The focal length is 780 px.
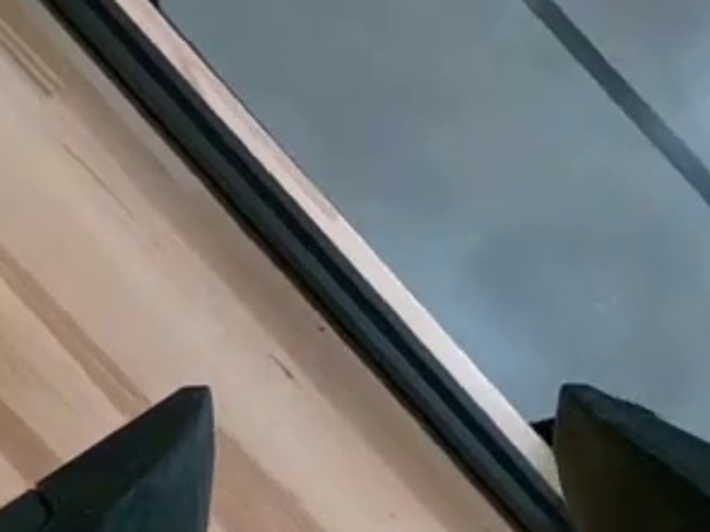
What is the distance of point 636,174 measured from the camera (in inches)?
67.52

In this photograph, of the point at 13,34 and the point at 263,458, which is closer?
the point at 263,458

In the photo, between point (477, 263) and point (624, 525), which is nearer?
point (624, 525)

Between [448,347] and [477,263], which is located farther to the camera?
[477,263]

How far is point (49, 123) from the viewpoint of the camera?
34.2cm

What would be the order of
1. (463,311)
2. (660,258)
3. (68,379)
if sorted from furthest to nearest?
(660,258)
(463,311)
(68,379)

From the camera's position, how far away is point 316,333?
1.166 feet

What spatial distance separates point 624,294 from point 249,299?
1359mm

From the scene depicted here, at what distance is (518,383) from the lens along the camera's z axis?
1405 millimetres

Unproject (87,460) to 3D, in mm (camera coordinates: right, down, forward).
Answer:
(-28, 20, 80)

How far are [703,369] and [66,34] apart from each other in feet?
4.988

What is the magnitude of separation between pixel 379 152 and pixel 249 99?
259mm

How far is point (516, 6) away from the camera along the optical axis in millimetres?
1760

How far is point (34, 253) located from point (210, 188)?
8.4 centimetres

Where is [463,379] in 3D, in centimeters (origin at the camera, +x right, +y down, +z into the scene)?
(5.0, 5.3, 36.6)

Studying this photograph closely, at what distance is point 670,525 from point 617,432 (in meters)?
0.013

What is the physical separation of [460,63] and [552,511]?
1.393 metres

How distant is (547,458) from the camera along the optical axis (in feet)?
1.213

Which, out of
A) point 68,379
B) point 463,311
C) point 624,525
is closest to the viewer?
point 624,525

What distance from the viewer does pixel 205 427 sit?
0.097m

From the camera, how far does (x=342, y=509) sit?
0.332 metres

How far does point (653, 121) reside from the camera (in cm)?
179.7

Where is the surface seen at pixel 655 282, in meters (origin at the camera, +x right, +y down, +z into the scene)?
(0.613, 0.035, 1.625)
